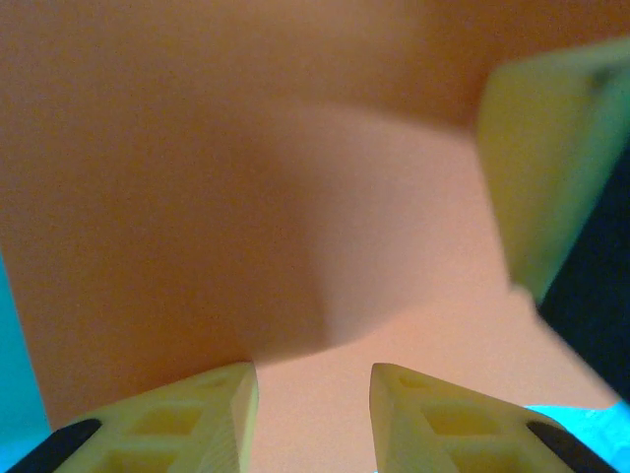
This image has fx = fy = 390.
Query: depth from camera for the point at x=328, y=247
Result: approx. 3.5 inches
Query: Depth reading at the point at x=368, y=139?
Result: approx. 3.3 inches
Query: What distance separates the point at x=23, y=397 from the camera?
Result: approx. 3.2 inches
Query: how about the point at x=413, y=25, is it farther than 5 inches from the camera
Return a boolean.
Result: false
Query: Please tell me the depth of the point at x=247, y=337 as seen from the camera.
Result: approx. 3.5 inches
Query: For this image, determine the depth of the point at x=310, y=76.
Result: approx. 2.9 inches
